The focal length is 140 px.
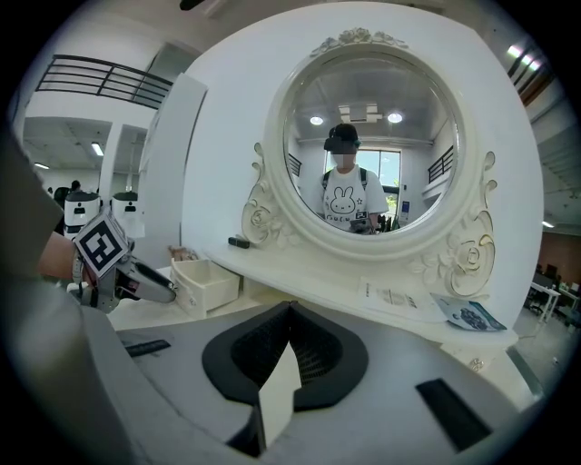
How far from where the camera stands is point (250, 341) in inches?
2.40

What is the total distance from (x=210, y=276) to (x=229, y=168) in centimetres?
39.0

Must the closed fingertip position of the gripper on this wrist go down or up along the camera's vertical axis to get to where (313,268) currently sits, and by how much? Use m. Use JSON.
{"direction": "down", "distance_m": 0.032}

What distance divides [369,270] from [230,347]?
27.8 cm

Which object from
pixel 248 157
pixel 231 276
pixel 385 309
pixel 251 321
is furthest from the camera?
pixel 248 157

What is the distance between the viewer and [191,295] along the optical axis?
210mm

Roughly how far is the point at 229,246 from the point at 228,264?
0.13 meters

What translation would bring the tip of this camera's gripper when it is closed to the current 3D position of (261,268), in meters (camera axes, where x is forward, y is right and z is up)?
(0.178, -0.054, -0.025)

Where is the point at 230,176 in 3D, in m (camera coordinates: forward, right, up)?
(0.469, -0.226, 0.208)

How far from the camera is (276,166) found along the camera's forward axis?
33.2 cm

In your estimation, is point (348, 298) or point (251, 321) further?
point (348, 298)

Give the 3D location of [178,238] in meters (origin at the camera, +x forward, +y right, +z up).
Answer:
(0.811, -0.794, -0.046)

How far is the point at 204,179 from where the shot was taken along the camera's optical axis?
0.59 meters

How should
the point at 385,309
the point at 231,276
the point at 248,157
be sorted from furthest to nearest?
1. the point at 248,157
2. the point at 231,276
3. the point at 385,309

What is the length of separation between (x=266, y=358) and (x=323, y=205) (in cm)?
31.2

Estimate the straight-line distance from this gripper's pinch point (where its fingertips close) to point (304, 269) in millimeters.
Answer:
211

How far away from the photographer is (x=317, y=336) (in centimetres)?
7.2

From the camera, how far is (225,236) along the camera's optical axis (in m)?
0.50

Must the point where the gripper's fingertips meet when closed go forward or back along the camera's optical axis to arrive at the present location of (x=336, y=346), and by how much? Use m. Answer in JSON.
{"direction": "back", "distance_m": 0.049}

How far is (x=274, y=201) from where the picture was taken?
13.93 inches

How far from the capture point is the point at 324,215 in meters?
0.32

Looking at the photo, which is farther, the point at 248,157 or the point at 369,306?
the point at 248,157

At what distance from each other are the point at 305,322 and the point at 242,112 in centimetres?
66.8

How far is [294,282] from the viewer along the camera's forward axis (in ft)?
0.78

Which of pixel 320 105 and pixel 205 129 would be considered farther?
pixel 205 129

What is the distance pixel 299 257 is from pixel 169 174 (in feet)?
3.18

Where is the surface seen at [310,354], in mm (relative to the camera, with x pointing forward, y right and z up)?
(74, 14, -83)
